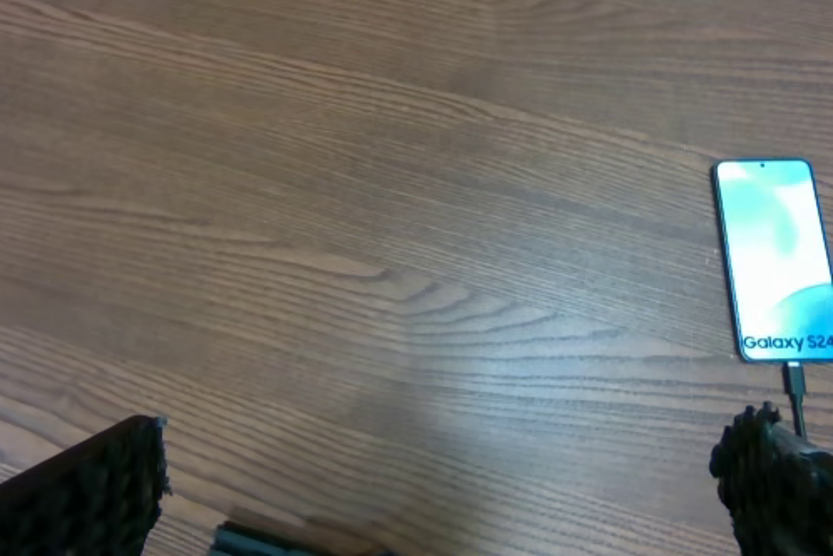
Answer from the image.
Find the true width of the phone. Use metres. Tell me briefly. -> Best guess: 0.079m.
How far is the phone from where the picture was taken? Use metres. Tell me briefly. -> Close to 0.402m.
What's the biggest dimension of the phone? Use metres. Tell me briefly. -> Probably 0.156m.
